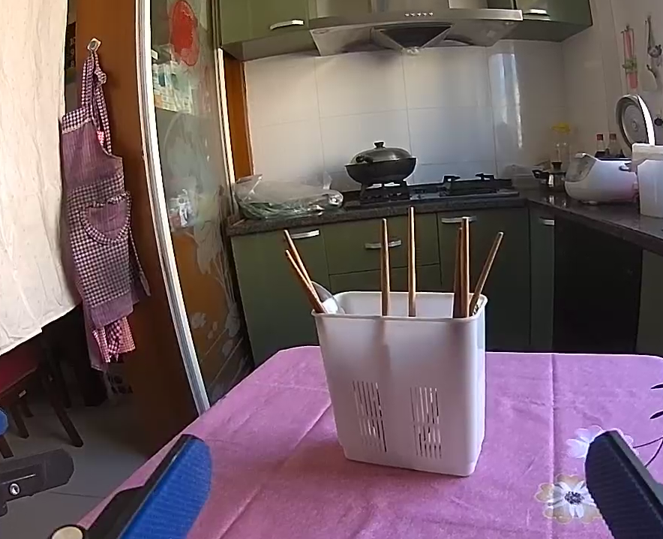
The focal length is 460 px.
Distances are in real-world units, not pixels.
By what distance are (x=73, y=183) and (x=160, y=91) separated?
0.421m

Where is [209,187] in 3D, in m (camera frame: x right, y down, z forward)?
(-0.510, -0.345, 1.863)

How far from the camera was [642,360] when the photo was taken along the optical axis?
1.679ft

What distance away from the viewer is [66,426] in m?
1.798

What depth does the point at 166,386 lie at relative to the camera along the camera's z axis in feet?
5.012

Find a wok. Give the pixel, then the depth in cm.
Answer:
(382, 167), 199.2 cm

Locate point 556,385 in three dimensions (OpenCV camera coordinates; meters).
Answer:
(0.272, 0.138, 0.500)

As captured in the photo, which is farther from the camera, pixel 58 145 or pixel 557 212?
pixel 557 212

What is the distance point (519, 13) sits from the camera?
168.9 centimetres

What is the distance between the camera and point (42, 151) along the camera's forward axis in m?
1.204

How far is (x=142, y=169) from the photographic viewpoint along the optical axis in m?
1.352

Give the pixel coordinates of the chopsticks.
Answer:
[412, 261]

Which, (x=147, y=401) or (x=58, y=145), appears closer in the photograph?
(x=58, y=145)

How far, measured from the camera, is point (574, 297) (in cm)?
142.7

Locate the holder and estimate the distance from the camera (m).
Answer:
(408,382), 0.372 m

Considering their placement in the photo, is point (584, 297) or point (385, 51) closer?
point (584, 297)

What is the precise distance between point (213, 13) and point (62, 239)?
1.269 meters

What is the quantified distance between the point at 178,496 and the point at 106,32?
1.634 m

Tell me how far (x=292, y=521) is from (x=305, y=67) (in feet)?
7.624

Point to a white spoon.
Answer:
(328, 299)

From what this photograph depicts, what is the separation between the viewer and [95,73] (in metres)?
1.298
